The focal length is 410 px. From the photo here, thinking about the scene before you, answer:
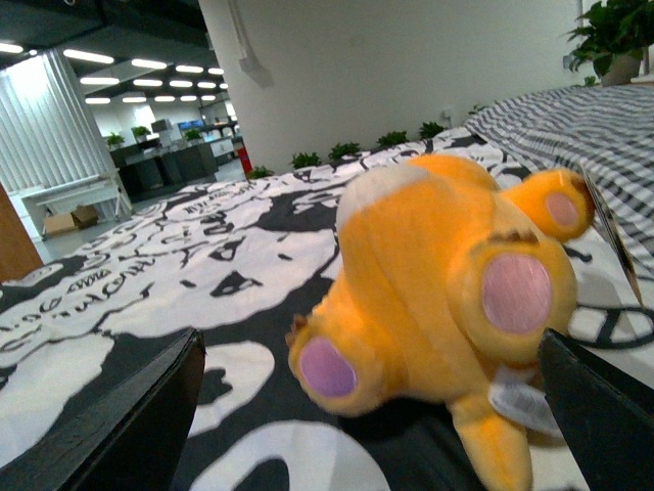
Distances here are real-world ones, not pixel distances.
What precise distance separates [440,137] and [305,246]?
84.1cm

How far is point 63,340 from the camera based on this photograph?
46.5 cm

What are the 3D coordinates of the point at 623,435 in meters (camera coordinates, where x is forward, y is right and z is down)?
(0.075, 0.055, 0.035)

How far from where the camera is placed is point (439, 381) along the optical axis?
0.617ft

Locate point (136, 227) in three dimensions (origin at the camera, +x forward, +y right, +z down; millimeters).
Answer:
(1073, -506, -59)

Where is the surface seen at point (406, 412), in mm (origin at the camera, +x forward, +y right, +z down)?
(224, 43, 90)

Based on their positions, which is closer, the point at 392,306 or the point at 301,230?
the point at 392,306

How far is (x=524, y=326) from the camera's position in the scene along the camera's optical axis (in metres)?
0.150

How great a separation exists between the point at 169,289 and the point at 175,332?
0.478 ft

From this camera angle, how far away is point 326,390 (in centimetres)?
18.6

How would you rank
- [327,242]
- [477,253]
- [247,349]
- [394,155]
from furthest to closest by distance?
[394,155] → [327,242] → [247,349] → [477,253]

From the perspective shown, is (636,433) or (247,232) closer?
(636,433)

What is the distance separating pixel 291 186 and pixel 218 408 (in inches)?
32.69

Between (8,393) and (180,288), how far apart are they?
20.6 centimetres

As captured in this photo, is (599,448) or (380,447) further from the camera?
(380,447)

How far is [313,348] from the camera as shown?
189 millimetres

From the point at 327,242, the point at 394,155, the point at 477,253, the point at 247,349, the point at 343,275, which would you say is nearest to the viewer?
the point at 477,253

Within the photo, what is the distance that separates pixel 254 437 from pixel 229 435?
0.018 m

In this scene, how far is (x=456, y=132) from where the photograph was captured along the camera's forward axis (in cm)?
125.5

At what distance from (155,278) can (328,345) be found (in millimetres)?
500

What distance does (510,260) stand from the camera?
5.98 inches

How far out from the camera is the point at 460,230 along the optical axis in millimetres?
179

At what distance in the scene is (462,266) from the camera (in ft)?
0.535
